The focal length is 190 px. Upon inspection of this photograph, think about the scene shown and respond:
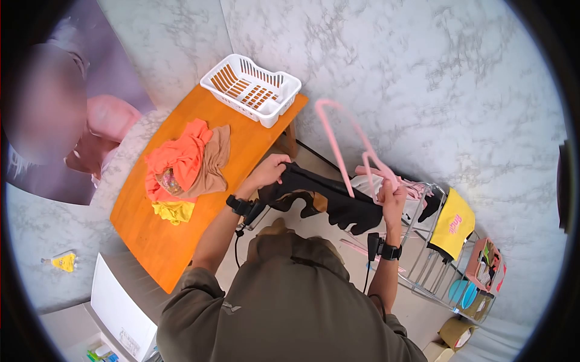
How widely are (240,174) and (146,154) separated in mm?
541

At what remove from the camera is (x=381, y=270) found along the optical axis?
38.2cm

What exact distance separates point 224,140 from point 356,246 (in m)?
0.73

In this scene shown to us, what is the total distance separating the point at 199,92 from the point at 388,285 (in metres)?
1.12

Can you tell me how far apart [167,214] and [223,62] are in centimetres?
74.3

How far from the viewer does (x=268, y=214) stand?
1.42 m

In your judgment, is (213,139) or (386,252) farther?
(213,139)

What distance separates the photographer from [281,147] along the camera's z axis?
139.9 centimetres

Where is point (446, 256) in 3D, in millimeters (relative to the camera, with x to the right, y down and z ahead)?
(757, 339, 606)

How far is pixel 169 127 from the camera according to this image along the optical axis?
2.514ft

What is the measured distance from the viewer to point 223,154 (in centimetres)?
75.7

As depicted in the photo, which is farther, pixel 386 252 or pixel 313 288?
pixel 386 252

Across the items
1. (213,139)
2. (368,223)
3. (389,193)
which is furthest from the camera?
(213,139)

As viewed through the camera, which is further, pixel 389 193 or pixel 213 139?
pixel 213 139

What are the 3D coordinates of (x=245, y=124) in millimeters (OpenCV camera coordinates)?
(-203, -284, 800)

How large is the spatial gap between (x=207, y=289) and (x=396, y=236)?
401 mm

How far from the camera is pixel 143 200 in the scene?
2.266ft

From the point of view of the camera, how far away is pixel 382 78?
0.54 m

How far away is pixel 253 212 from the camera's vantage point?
1.462 feet

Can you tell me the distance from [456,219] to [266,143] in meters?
0.99

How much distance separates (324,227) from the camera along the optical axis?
1.40 metres

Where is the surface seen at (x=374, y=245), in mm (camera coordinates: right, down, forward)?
(205, 142, 402)

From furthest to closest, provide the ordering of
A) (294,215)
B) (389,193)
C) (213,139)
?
(294,215)
(213,139)
(389,193)
